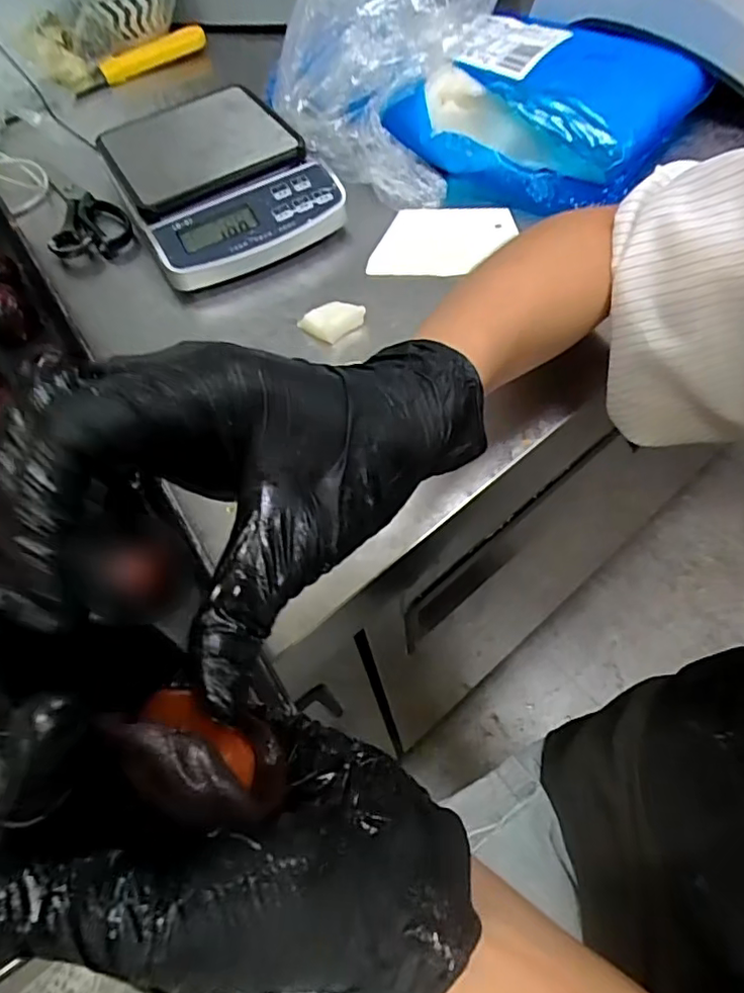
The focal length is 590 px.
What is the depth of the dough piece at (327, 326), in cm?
43.2
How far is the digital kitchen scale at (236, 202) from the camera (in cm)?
51.2
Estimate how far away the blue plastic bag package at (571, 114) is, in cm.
51.7
